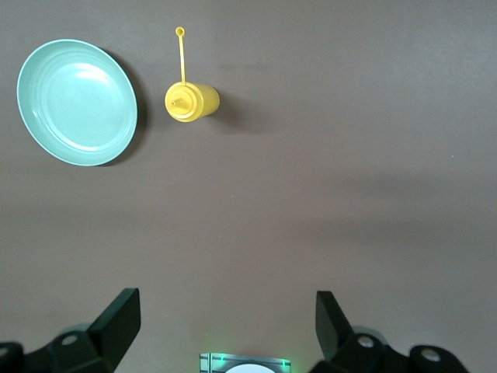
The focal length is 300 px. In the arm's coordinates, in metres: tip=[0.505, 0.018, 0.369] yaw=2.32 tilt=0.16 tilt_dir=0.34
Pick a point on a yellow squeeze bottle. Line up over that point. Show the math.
Yellow squeeze bottle: at (189, 101)
Where the gripper would land: (254, 167)
Offset right in the image ≈ -0.071 m
Offset up in the image ≈ 0.109 m
Image right, in the arm's axes = (cos(yaw), sin(yaw)) = (cos(2.32), sin(2.32)) = (-0.681, 0.732)
Image up, in the arm's axes = (-sin(yaw), cos(yaw)) = (-0.732, -0.681)
Move = offset right × image right + offset up × image up = -0.071 × (-0.681, 0.732) + 0.109 × (-0.732, -0.681) = (-0.031, -0.126) m
Target = tip + move = (0.505, 0.018) + (-0.031, -0.126) = (0.474, -0.108) m
Distance to move = √((-0.031)² + (-0.126)²) = 0.130 m
Lined up before the move (within 0.02 m)? 0.130 ≥ 0.02, so no
